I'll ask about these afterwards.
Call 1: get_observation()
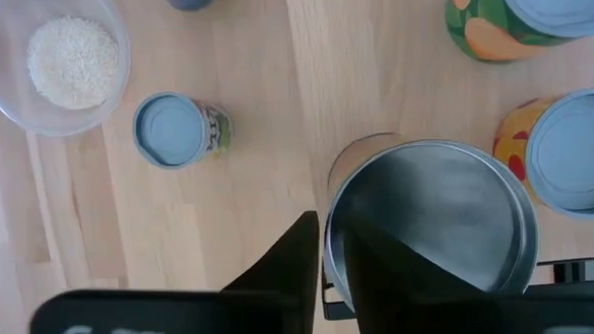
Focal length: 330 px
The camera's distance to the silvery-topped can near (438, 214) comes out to 4.4 in.
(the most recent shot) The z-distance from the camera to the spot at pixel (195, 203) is 14.5 in.
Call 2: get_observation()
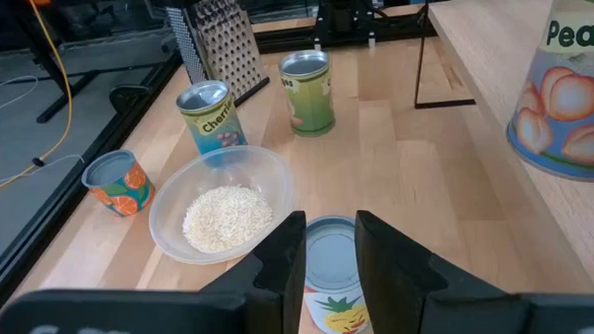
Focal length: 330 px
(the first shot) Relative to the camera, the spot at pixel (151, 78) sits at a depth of 14.0 in.
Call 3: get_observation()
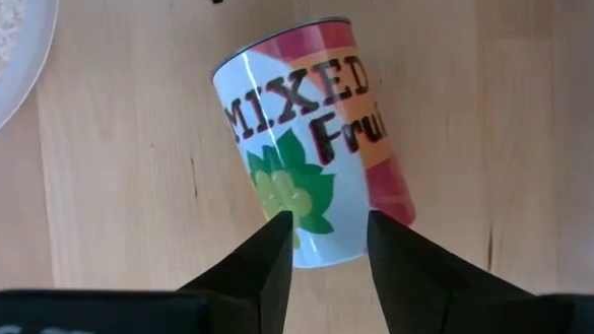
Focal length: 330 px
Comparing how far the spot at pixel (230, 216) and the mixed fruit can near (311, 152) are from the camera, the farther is the spot at pixel (230, 216).
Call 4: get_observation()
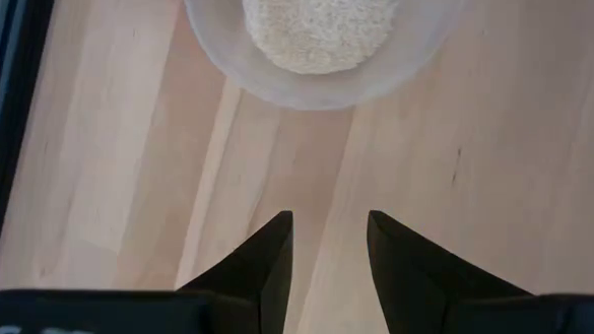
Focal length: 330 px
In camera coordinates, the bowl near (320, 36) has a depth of 8.4 in.
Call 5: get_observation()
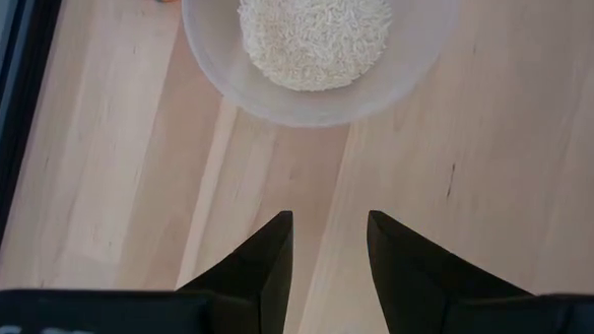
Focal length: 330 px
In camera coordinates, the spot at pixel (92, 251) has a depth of 9.7 in.
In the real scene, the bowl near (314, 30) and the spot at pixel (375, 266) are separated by 6.8 in, point to point.
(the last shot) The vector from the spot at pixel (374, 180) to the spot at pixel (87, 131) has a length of 8.6 in.
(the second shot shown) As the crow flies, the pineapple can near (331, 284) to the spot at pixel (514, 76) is 8.3 in.
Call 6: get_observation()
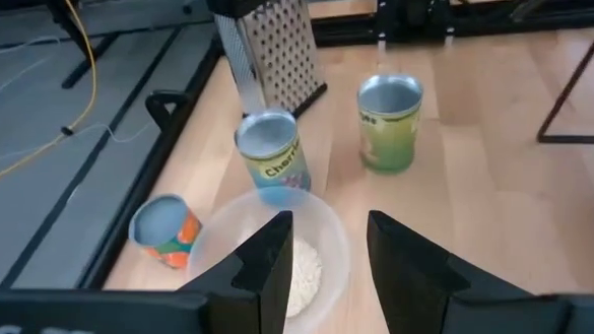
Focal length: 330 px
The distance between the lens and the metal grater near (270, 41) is 15.9 in.
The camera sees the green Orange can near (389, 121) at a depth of 13.0 in.
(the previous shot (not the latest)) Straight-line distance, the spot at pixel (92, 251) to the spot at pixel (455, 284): 10.4 in.
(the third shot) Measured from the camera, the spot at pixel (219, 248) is 6.9 in away.
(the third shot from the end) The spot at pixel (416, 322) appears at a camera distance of 2.8 in.
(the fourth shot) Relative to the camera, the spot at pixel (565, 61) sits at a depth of 8.2 in.
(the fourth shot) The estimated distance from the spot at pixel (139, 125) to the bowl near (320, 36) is 5.7 in.
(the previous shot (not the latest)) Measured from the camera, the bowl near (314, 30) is 8.6 in away.
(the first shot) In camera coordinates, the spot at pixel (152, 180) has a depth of 14.5 in.
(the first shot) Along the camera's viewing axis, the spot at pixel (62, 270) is 15.2 in out.
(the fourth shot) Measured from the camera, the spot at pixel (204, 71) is 9.3 in away.
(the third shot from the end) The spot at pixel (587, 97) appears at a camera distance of 8.2 in.
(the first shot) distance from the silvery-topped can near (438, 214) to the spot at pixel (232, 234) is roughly 11.4 in
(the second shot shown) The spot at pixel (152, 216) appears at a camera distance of 14.0 in.
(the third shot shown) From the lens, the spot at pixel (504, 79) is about 7.5 in away.
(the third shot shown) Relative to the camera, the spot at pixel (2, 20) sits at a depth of 6.0 in.
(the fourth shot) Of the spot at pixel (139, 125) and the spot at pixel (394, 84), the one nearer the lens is the spot at pixel (394, 84).
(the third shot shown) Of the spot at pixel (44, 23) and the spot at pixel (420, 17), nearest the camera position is the spot at pixel (44, 23).
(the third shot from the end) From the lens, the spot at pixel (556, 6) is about 8.3 in away.
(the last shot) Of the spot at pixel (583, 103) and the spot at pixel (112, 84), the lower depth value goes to the spot at pixel (583, 103).
